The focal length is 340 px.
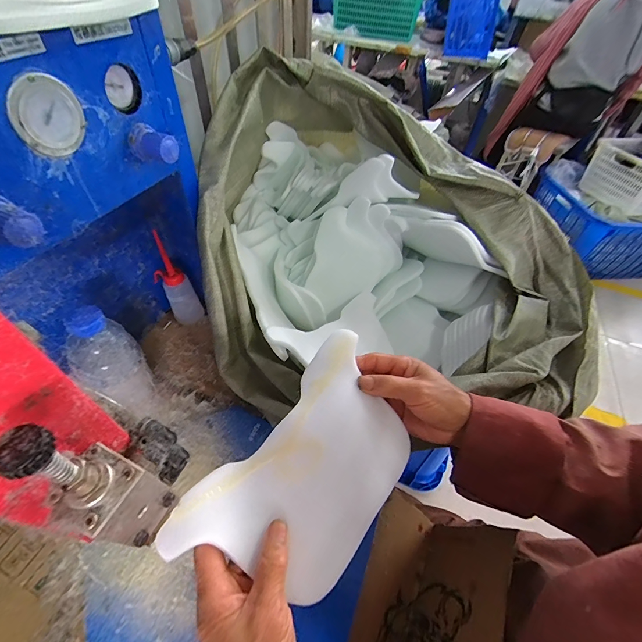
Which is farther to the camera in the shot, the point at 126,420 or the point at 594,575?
the point at 594,575

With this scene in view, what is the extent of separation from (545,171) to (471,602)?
6.692 feet

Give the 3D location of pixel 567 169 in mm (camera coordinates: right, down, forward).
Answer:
(1292, -793, 1758)

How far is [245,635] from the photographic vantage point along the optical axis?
22.3 centimetres

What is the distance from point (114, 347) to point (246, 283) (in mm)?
201

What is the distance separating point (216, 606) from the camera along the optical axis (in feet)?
0.77

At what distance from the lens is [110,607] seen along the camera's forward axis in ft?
1.22

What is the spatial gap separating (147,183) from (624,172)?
6.731 feet

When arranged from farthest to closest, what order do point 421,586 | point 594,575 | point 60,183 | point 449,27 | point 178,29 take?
point 449,27 > point 178,29 > point 421,586 > point 60,183 > point 594,575

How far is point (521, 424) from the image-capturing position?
326mm

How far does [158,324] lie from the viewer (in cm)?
62.9

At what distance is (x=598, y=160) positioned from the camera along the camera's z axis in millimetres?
1674

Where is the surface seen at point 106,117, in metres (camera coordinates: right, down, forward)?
(-0.204, -0.193, 0.319)

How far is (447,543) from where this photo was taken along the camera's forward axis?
0.46 metres

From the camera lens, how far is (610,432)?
340 millimetres

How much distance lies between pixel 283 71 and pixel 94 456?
1.929 feet

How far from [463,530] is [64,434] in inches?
19.13

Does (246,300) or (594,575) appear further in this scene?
(246,300)

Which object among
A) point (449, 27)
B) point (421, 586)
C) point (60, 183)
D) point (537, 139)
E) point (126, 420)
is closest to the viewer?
point (126, 420)

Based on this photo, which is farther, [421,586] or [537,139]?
[537,139]

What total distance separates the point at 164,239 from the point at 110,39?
315 millimetres

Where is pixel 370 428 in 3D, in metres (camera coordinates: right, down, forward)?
(0.048, 0.105, 0.327)

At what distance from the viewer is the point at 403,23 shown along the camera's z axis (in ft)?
6.31
